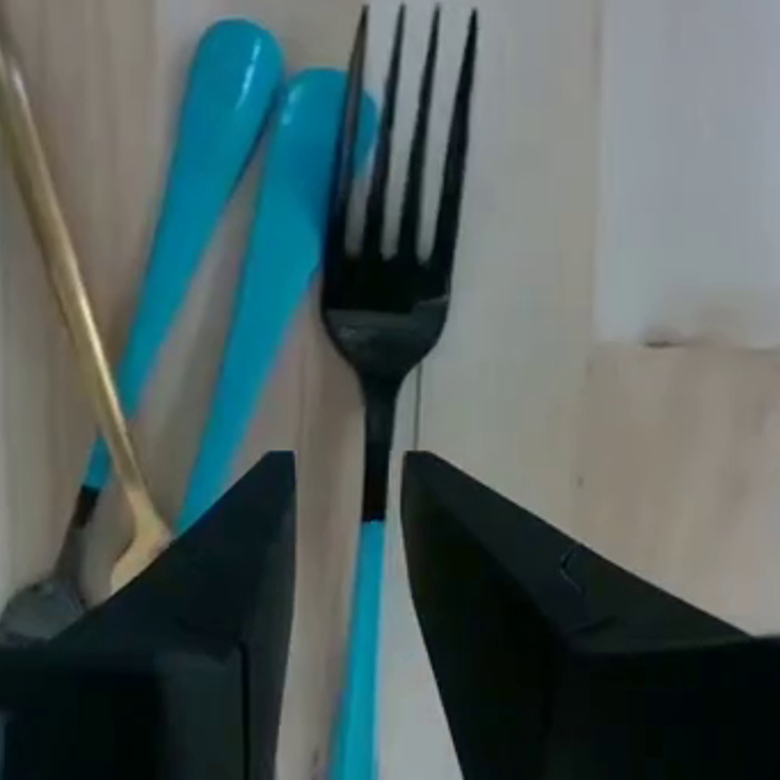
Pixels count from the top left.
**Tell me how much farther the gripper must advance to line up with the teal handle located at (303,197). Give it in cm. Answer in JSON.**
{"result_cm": 5.5}

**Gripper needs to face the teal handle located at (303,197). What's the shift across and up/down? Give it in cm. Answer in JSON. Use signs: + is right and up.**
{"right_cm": -0.9, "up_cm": 3.4}

